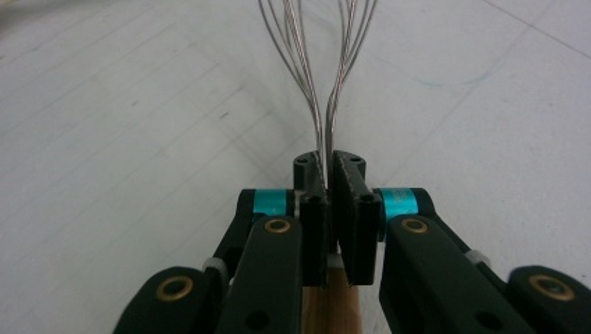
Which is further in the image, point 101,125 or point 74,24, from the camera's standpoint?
point 74,24

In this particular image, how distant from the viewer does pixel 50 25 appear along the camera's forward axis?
0.534 ft

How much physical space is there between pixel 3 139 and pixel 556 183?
24.1 cm

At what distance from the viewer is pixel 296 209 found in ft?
0.27

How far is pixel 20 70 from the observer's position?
0.15m

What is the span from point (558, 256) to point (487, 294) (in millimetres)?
93

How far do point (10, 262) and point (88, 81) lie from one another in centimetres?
8.5

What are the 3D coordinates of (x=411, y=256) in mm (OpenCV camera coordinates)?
(23, 18, 60)

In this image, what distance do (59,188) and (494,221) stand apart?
7.02 inches

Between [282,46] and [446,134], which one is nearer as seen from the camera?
[446,134]

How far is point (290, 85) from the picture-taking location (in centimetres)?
14.5

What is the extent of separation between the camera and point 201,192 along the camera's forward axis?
125mm

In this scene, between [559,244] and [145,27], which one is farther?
[145,27]

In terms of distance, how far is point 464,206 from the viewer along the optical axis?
0.12 m

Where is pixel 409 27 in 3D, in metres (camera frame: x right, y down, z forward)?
(0.060, -0.074, 0.159)

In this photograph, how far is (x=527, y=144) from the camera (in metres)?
0.13

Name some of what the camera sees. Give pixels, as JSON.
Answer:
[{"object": "whisk", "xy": [307, 68]}]

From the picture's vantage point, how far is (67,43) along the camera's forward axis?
0.517 feet
